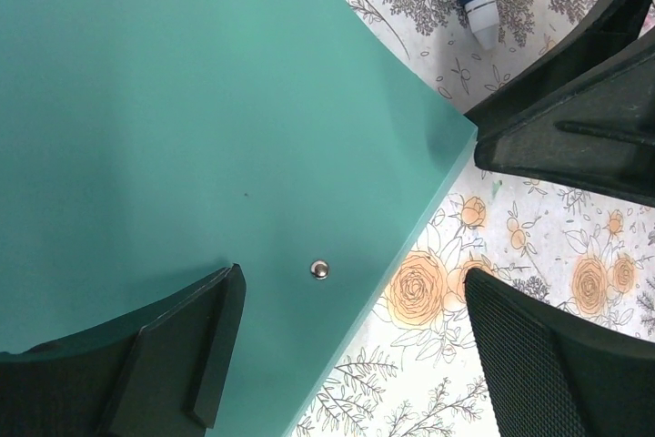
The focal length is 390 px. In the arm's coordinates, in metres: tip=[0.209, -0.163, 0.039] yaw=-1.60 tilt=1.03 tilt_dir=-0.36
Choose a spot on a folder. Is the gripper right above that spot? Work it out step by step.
Folder: pixel (152, 137)
Where the gripper would land: (331, 269)
Gap right in the image ≈ -0.069 m
Gap up in the image ≈ 0.050 m
Image right, in the arm's axes = (cos(yaw), sin(yaw)) = (cos(-1.60), sin(-1.60)) = (-0.029, -1.000)
Image up, in the arm's axes = (-sin(yaw), cos(yaw)) = (1.000, -0.029)
Move = gap right × image right + gap up × image up = -0.069 × (-0.029, -1.000) + 0.050 × (1.000, -0.029) = (0.052, 0.068) m
Goal = tip + move = (0.209, -0.163) + (0.052, 0.068) = (0.261, -0.095) m
Length of the move = √(0.052² + 0.068²) = 0.086 m
Lined up (within 0.02 m)? 0.086 ≥ 0.02, so no
